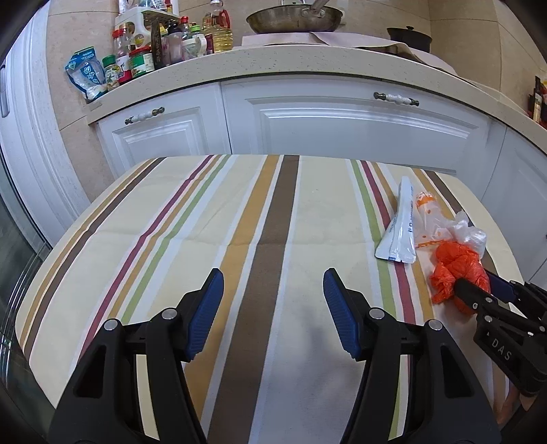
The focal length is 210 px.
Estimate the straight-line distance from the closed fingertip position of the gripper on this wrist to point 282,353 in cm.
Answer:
6.8

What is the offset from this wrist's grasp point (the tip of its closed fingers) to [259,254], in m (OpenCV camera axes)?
(-0.015, 0.000, 0.085)

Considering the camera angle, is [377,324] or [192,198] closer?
[377,324]

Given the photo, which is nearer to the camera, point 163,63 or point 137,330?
point 137,330

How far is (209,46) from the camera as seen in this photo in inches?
19.73

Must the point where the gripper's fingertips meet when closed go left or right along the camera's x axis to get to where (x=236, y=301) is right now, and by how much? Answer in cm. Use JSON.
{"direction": "left", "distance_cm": 3.4}

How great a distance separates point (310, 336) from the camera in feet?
0.48

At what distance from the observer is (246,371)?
12.9 centimetres

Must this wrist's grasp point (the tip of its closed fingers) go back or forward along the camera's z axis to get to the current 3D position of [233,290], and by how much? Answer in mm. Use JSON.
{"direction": "forward", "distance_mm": 55}

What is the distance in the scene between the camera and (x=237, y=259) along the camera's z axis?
0.21m

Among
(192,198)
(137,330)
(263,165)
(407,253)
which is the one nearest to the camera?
(137,330)

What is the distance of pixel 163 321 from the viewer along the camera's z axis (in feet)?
0.21

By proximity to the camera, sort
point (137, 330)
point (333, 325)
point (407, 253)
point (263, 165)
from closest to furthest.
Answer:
point (137, 330) → point (333, 325) → point (407, 253) → point (263, 165)

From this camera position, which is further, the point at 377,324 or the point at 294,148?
the point at 294,148

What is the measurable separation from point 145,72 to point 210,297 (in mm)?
580

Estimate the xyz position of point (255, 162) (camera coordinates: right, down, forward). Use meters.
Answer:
(-0.036, -0.108, 0.378)

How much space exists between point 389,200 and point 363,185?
0.05 metres

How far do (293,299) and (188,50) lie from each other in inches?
25.08

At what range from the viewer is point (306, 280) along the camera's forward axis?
188 millimetres

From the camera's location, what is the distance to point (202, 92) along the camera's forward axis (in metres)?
0.38

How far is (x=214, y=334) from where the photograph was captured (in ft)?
0.50

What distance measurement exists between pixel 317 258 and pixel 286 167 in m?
0.20

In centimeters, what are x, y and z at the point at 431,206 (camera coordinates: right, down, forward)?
(17.1, -1.6, 18.4)

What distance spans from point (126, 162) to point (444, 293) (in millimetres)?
726

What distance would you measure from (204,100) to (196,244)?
336mm

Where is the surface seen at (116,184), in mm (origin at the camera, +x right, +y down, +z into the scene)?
(-356, -81, 371)

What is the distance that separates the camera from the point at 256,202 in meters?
0.28
